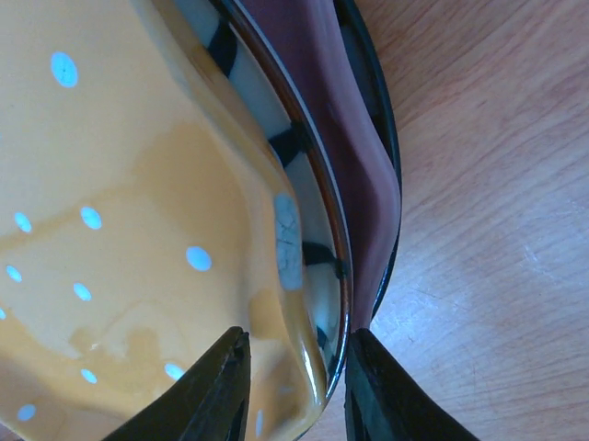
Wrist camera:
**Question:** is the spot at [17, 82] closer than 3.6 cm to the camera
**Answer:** no

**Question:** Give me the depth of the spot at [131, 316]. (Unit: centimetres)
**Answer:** Around 11.5 cm.

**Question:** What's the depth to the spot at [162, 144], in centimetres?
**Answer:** Approximately 8.2 cm.

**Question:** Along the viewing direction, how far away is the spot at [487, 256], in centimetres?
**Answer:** The spot at [487, 256] sits about 12.8 cm away.

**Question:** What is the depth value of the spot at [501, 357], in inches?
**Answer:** About 5.7 in.

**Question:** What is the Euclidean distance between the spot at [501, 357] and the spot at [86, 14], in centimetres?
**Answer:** Roughly 17.6 cm.

